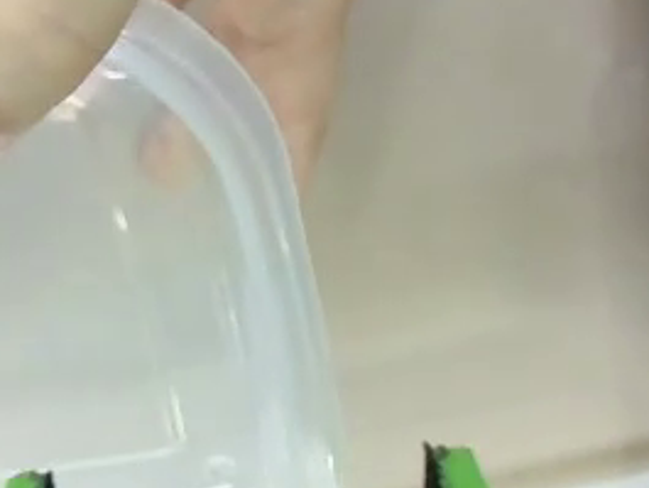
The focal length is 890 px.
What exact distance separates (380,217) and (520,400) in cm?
11.9

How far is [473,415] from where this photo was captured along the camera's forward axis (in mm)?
413

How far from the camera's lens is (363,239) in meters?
0.37

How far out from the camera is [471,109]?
1.154ft

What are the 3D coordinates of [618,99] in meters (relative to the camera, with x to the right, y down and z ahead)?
(0.123, -0.061, 0.356)

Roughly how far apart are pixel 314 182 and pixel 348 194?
1.5 cm

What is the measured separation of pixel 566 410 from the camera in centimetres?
41.7

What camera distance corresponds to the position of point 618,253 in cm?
38.5

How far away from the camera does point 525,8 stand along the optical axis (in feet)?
1.10

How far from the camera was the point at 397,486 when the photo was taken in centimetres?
42.7

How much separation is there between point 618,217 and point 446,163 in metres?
0.08

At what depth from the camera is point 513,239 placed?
14.83 inches

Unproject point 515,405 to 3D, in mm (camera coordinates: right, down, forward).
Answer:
(92, 75, 413)

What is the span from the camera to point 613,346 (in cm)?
40.5

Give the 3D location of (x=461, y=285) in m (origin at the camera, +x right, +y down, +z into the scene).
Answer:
(0.060, 0.018, 0.384)
